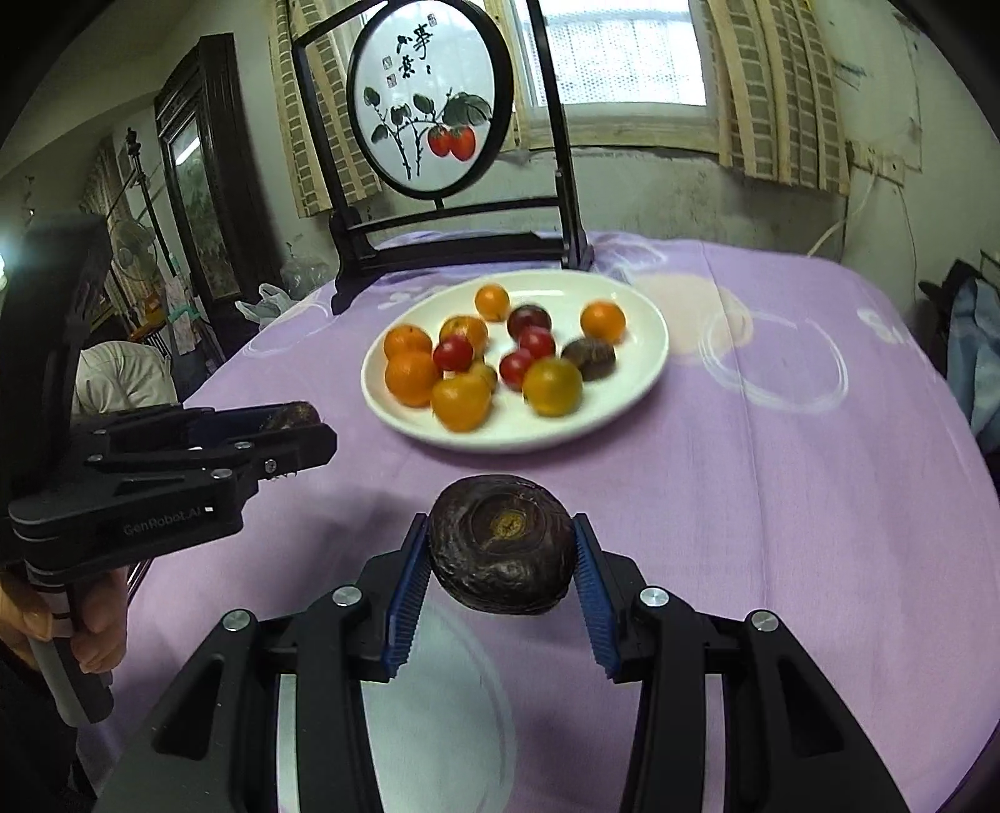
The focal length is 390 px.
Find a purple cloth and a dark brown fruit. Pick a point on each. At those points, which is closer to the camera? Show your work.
Purple cloth: pixel (800, 467), depth ≈ 19.2 cm
Dark brown fruit: pixel (501, 546), depth ≈ 9.9 cm
Compare the depths: 9.9 < 19.2
Answer: dark brown fruit
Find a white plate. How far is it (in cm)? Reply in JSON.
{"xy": [550, 294], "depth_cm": 38.2}
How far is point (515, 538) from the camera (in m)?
0.100
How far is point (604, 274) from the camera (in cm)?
43.9
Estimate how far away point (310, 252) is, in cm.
132.7
